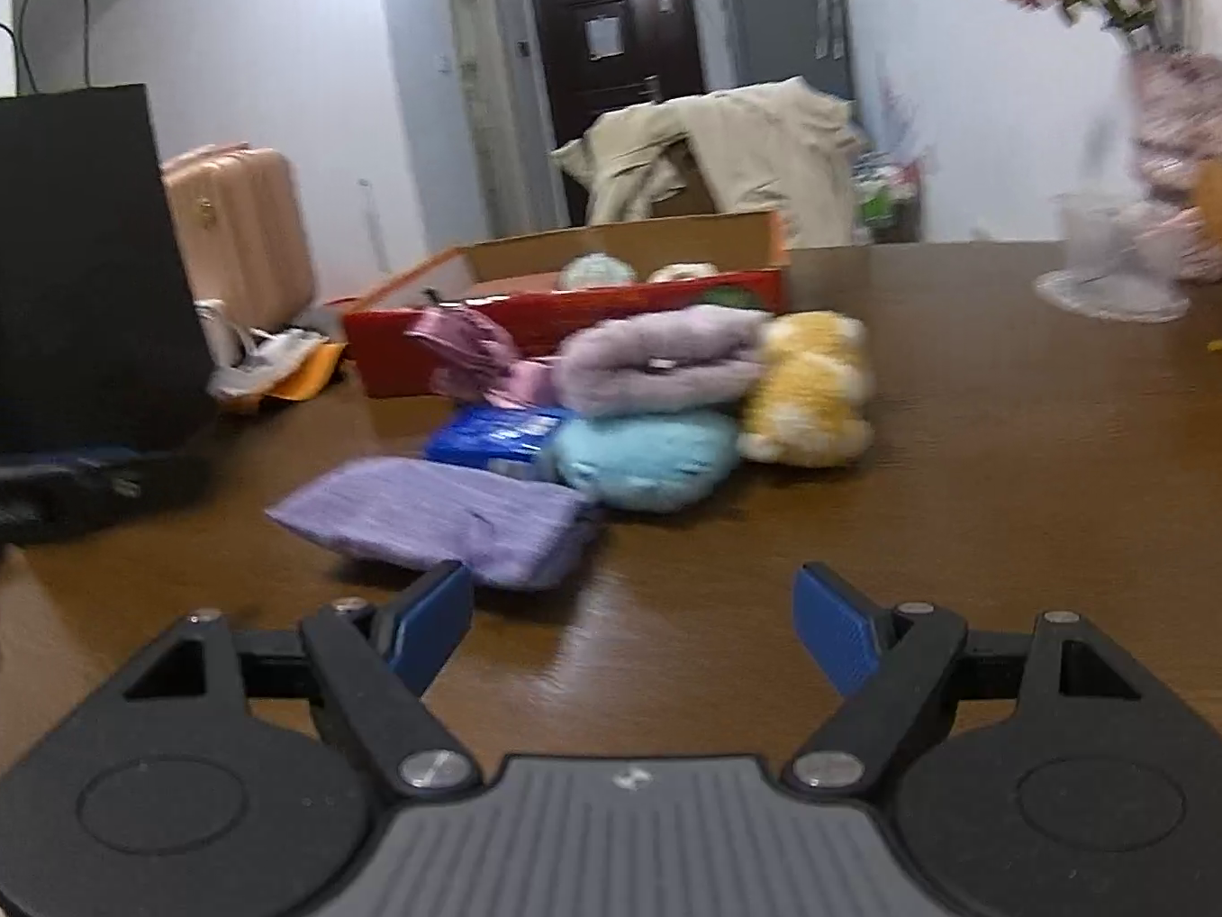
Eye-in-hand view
Q: Suppose the pink satin scrunchie seen at (466,340) stays put and the yellow plush seen at (809,386) is blown toward it. Would the yellow plush seen at (809,386) drift to the right in the photo?
[A] yes
[B] no
A: B
Q: For the quickest grab of the yellow plush seen at (809,386), should the gripper parked at the left or right edge of the picture be used?
[A] left
[B] right
A: B
